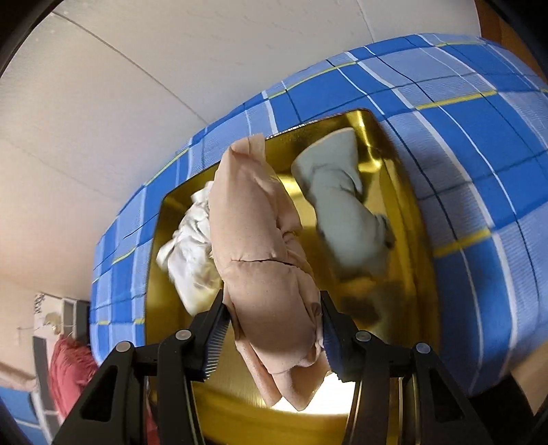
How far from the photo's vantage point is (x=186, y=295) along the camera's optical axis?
0.665ft

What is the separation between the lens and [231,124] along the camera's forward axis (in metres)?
0.334

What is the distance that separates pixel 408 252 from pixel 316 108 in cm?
21.7

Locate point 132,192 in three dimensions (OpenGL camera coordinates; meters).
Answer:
(-0.400, 0.126, -0.498)

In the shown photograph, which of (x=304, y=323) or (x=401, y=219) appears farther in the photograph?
(x=401, y=219)

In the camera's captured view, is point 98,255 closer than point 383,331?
No

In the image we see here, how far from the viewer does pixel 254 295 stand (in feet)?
0.322

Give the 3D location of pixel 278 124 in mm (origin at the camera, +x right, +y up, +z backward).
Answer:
(9, 160, -269)

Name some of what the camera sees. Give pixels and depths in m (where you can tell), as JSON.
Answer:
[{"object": "gold tray", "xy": [404, 219], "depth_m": 0.148}, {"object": "blue plaid bed", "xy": [480, 154]}, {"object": "white cloth", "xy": [192, 253], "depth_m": 0.200}, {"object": "peach cloth roll", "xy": [260, 246]}, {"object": "grey-green sock", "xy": [346, 212], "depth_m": 0.142}]

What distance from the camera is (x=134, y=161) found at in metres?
0.412

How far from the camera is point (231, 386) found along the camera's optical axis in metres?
0.181

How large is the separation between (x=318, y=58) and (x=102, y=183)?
0.606 meters

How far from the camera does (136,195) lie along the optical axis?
481mm

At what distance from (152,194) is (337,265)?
16.82 inches

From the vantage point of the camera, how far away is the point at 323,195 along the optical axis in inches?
6.12

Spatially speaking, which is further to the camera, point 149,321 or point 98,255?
point 98,255

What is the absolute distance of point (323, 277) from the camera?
0.174 metres
